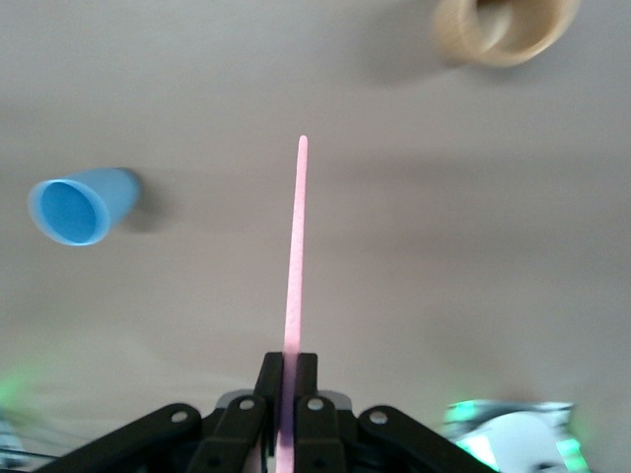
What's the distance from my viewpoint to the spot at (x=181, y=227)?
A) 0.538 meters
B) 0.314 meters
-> A) 0.538 meters
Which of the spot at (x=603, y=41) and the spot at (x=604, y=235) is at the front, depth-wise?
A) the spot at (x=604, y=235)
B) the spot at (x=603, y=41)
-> B) the spot at (x=603, y=41)
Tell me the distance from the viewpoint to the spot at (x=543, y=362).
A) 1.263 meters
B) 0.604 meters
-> B) 0.604 meters
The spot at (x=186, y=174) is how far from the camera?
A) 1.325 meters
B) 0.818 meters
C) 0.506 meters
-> C) 0.506 meters
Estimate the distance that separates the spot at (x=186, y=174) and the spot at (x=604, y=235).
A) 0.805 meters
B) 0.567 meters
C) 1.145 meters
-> B) 0.567 meters
